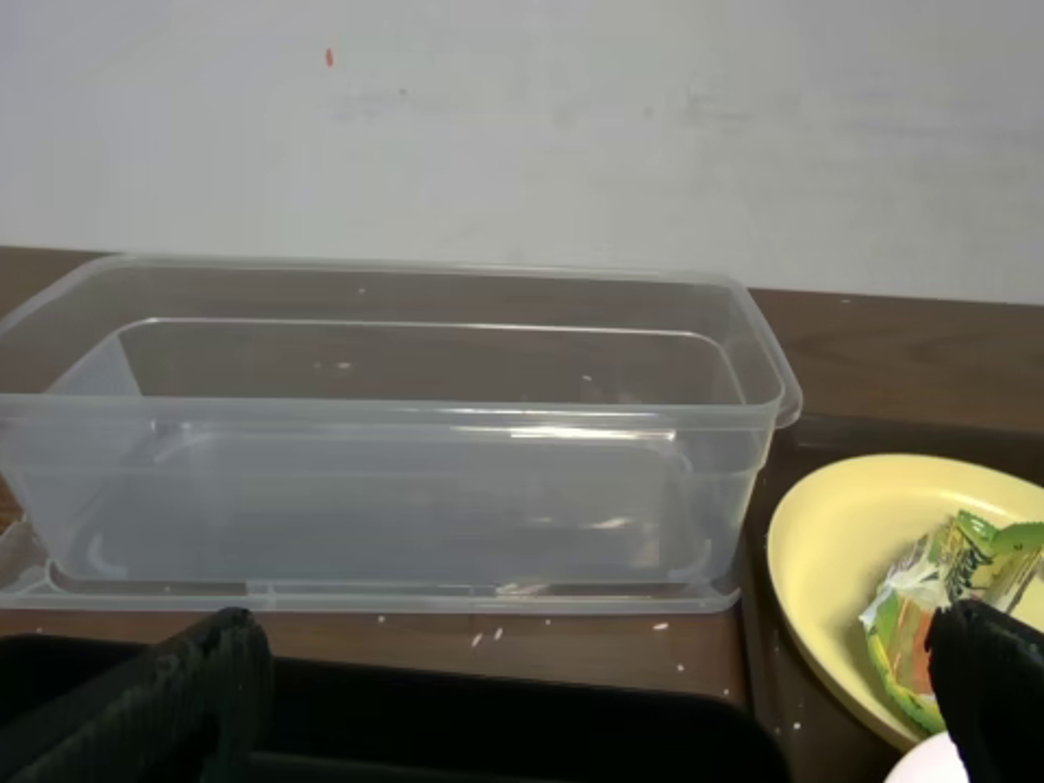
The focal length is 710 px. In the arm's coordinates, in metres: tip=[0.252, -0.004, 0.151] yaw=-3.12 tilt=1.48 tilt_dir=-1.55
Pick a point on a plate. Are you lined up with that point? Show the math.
Plate: at (873, 501)
Going straight down, the gripper lands: below the image
Gap right in the image ≈ 0.155 m
Gap up in the image ≈ 0.218 m
Image right, in the arm's axes = (cos(yaw), sin(yaw)) = (cos(-3.12), sin(-3.12)) = (-1.000, -0.022)
Image up, in the arm's axes = (-sin(yaw), cos(yaw)) = (0.022, -1.000)
Move = gap right · image right + gap up · image up = 0.155 · (-1.000, -0.022) + 0.218 · (0.022, -1.000) = (-0.150, -0.221) m
Goal = tip + move = (0.252, -0.004) + (-0.150, -0.221) = (0.102, -0.225) m
Length of the move = √((-0.150)² + (-0.221)²) = 0.267 m
Lined up (within 0.02 m)? 0.267 ≥ 0.02, so no
